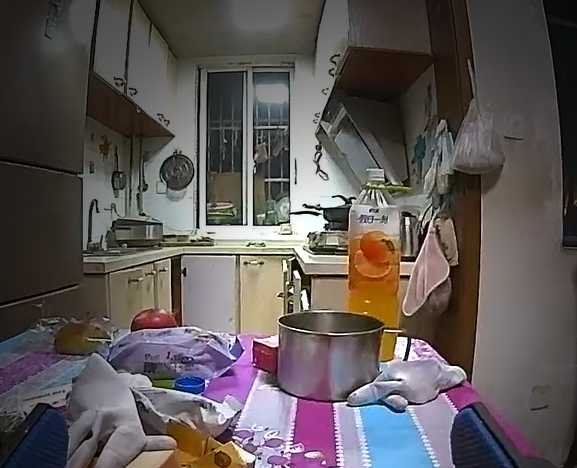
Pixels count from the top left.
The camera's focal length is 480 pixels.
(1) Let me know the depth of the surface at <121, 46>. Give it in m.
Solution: Around 2.32 m
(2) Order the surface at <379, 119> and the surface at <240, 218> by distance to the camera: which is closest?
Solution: The surface at <379, 119>
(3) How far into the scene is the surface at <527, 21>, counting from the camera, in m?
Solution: Around 1.55 m
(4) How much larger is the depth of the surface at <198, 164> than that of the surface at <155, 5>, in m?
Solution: Around 1.09 m
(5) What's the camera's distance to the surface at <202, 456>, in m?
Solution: Around 0.34 m
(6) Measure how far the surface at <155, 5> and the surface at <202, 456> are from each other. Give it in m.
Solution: Around 2.96 m
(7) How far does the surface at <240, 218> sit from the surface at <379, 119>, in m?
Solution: Around 1.69 m
